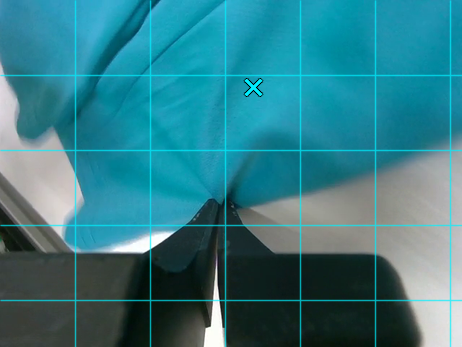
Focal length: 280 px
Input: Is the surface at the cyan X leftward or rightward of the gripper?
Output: right
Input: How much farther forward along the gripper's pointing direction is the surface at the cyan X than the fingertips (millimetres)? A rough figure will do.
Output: 33
